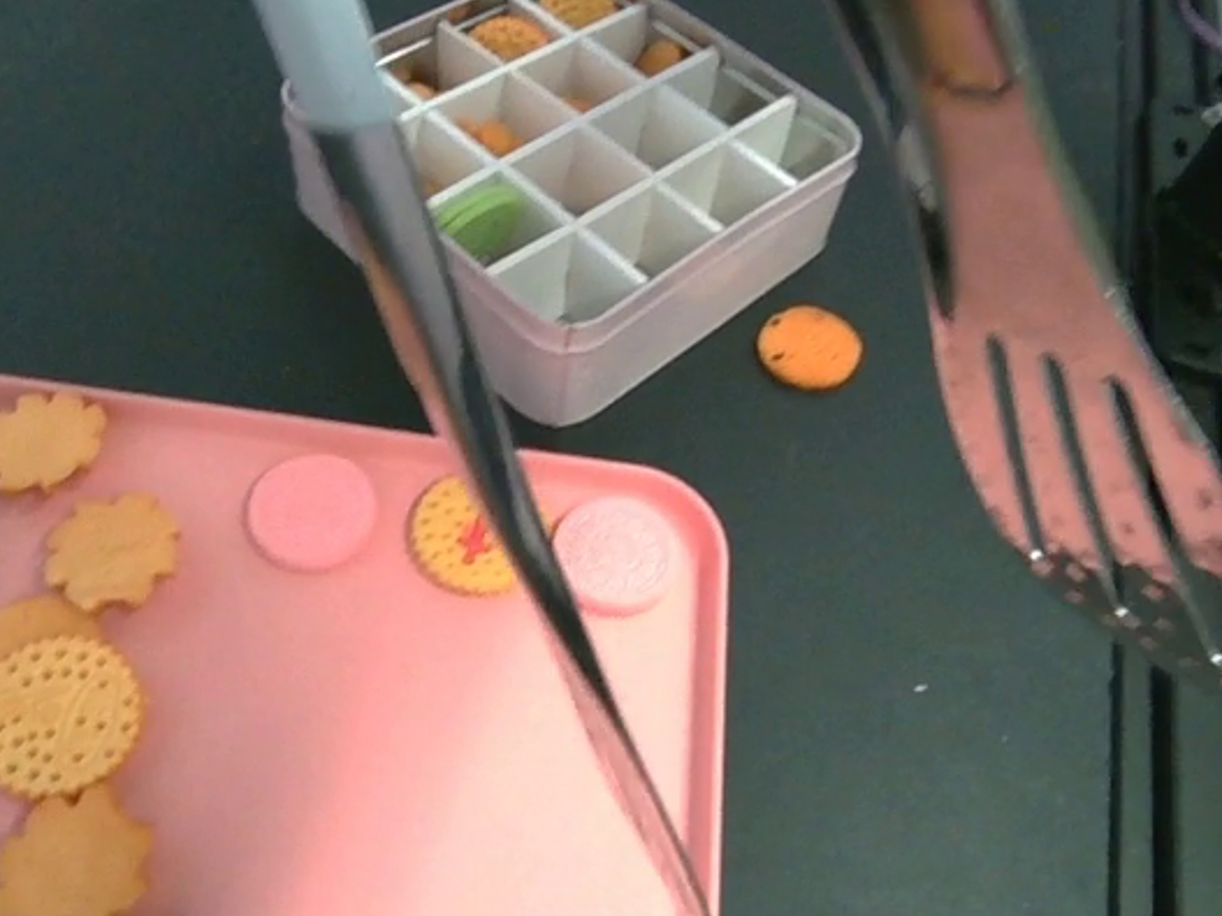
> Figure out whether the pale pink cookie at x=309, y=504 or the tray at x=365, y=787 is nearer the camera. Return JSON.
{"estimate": "tray"}
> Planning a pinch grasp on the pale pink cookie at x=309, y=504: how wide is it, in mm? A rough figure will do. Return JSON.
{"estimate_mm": 44}
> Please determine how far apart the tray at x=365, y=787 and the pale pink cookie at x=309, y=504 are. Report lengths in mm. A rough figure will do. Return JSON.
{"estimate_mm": 99}
